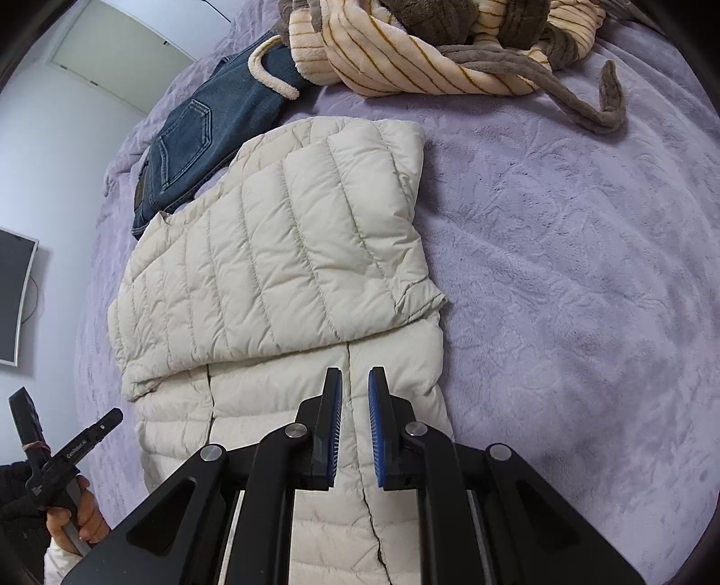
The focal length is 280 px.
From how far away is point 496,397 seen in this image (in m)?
0.139

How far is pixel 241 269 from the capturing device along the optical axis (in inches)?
7.16

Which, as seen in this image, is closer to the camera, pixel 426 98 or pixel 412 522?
pixel 412 522

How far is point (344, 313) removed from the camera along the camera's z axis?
15.9cm

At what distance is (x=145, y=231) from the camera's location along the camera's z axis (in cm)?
30.6

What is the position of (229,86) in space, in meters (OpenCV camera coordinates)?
(-0.171, -0.299, 0.259)

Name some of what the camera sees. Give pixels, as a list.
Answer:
- trailing belt (584, 102)
- monitor (14, 298)

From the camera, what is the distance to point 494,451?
0.065 meters

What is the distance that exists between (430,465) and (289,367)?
5.18 inches

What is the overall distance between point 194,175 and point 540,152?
1.336 feet

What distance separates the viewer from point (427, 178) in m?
0.190

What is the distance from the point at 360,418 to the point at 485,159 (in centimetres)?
20.2

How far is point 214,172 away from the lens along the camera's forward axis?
317 millimetres

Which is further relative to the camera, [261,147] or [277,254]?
[261,147]

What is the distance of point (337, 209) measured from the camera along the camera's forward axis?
166 millimetres

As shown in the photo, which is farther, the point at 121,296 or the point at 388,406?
the point at 121,296

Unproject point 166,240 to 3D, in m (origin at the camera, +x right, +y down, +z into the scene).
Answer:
(-0.226, -0.079, 0.271)

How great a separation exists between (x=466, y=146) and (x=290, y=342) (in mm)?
199
